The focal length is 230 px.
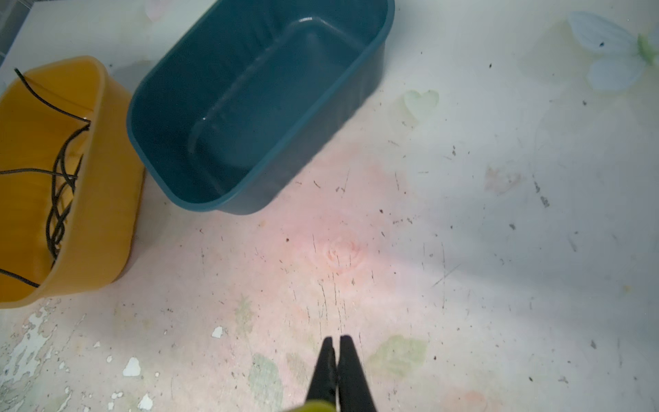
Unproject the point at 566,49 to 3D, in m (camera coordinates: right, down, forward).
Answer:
(0.213, -0.144, 0.214)

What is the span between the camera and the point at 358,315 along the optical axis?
7.93 inches

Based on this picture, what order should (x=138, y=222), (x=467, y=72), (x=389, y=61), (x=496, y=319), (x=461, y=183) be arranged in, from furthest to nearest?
(x=138, y=222) > (x=389, y=61) > (x=467, y=72) > (x=461, y=183) > (x=496, y=319)

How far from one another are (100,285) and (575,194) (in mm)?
452

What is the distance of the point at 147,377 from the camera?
229mm

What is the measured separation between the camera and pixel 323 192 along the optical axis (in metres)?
0.23

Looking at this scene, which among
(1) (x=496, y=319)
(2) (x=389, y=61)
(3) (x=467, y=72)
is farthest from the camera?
(2) (x=389, y=61)

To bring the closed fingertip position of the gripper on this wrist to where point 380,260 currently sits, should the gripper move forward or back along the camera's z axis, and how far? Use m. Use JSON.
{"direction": "forward", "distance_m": 0.113}

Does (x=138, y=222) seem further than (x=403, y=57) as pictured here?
Yes

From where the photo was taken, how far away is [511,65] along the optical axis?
0.22m

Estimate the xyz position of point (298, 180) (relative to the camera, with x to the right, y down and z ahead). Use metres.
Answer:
(-0.037, -0.033, 0.240)

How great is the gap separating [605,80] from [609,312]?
183 millimetres

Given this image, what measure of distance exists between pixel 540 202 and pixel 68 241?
1.317 ft

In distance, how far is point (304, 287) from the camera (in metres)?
0.22

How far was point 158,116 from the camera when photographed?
0.24 meters

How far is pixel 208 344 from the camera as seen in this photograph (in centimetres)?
22.3

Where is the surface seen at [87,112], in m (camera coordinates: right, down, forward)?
(-0.336, -0.131, 0.315)

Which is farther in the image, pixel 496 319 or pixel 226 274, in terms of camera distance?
pixel 226 274

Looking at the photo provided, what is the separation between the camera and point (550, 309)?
175mm

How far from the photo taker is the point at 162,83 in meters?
0.23

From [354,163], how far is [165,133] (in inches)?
7.89

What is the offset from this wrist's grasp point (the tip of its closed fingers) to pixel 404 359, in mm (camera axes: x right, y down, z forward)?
(57, 58, 93)

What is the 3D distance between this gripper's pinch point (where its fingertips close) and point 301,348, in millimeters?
129

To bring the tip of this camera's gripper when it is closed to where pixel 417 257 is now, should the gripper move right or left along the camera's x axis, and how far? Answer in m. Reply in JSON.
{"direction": "right", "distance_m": 0.073}

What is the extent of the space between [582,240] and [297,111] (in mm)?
276

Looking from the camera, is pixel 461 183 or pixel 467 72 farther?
pixel 467 72
